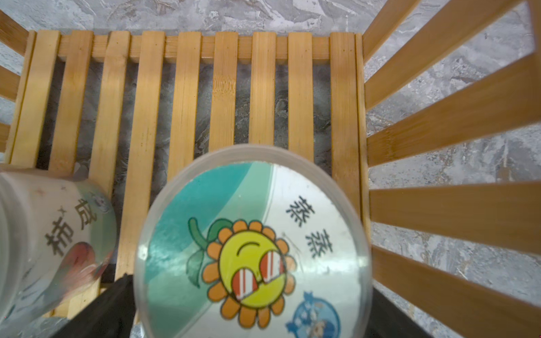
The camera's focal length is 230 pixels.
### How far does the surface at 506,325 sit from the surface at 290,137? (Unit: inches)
It's about 5.1 in.

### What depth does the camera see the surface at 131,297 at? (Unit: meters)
About 0.090 m.

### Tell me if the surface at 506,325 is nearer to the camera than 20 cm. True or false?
true

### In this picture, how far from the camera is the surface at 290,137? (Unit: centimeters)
17.6 cm from the camera.

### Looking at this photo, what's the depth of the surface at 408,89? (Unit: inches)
About 8.4 in.

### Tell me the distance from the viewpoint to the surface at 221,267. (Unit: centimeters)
Maybe 7.9 cm.

